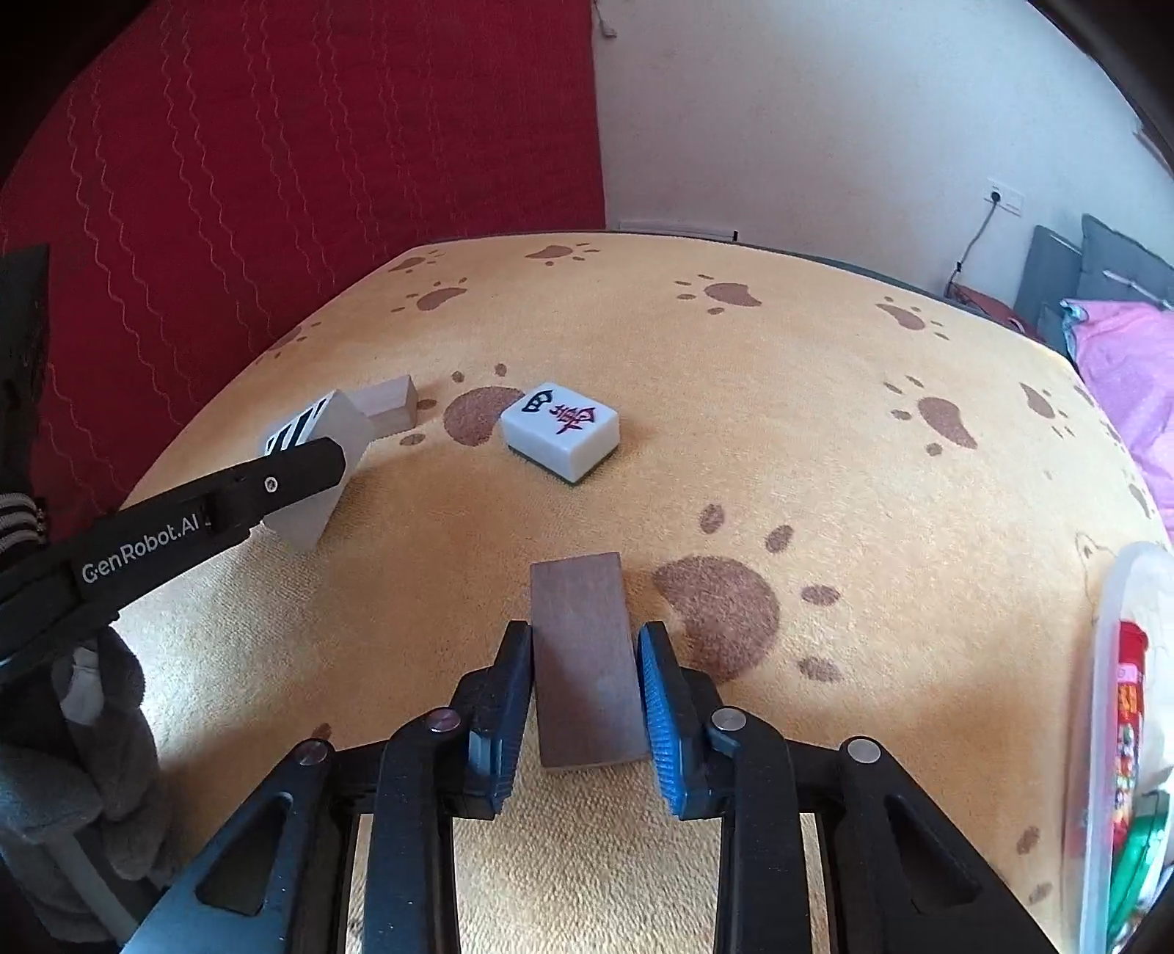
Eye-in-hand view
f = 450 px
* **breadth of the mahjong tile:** 43 millimetres
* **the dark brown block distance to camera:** 111 millimetres
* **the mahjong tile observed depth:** 162 millimetres
